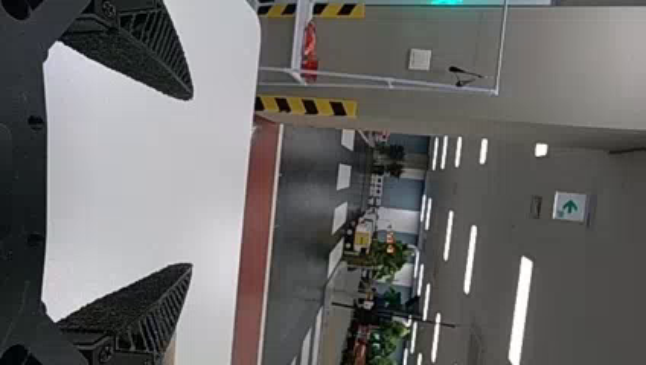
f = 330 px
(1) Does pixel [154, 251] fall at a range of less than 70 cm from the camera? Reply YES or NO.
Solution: YES
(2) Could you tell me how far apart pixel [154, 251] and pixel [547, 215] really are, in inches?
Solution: Roughly 156.7 in.
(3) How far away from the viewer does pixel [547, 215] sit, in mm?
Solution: Depth: 3431 mm.
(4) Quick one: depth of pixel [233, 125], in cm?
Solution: Roughly 55.4 cm.
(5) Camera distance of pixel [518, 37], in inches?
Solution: I'd say 74.6 in.
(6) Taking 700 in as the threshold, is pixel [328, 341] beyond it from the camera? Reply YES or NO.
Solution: NO
